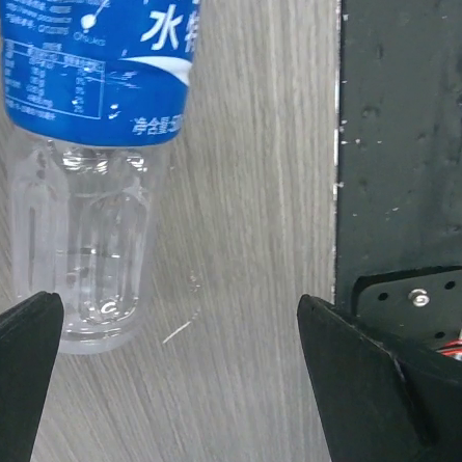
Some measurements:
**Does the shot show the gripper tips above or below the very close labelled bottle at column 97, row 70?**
below

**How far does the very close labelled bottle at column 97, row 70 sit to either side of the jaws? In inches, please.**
left: 1.0

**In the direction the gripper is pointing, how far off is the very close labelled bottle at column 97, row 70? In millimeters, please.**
40

